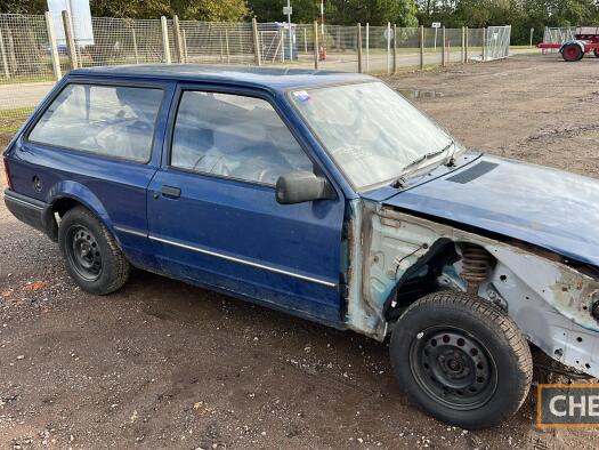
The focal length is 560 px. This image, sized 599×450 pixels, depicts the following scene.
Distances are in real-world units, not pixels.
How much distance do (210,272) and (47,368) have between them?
3.61 feet

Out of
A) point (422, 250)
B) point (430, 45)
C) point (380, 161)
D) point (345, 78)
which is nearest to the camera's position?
point (422, 250)

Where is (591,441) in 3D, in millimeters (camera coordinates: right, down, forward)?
(1393, 1032, 2629)

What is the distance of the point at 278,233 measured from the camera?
3074 millimetres

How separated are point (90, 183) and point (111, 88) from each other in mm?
709

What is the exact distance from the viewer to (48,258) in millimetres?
5083

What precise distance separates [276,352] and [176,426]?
2.70ft

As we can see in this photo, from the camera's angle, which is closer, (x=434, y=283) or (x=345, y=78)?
(x=434, y=283)

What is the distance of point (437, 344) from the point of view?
8.94 feet

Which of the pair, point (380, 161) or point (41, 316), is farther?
point (41, 316)

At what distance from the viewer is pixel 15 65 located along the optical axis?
39.7 feet

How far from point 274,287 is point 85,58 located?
11.0 metres

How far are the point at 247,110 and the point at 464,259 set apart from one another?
156 centimetres

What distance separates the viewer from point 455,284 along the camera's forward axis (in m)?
2.84

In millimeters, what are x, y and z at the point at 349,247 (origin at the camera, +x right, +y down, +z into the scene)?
(258, 114, 2872)

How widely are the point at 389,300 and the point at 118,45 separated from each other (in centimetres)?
1185

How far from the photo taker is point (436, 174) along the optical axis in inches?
127

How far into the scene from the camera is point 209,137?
3504 mm

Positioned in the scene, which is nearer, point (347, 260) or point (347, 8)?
point (347, 260)

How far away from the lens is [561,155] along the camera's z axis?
8.45m

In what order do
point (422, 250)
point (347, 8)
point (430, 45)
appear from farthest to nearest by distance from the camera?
point (347, 8) → point (430, 45) → point (422, 250)

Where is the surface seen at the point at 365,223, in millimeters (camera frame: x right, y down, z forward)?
(336, -9, 2842)

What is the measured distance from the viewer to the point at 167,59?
1391cm
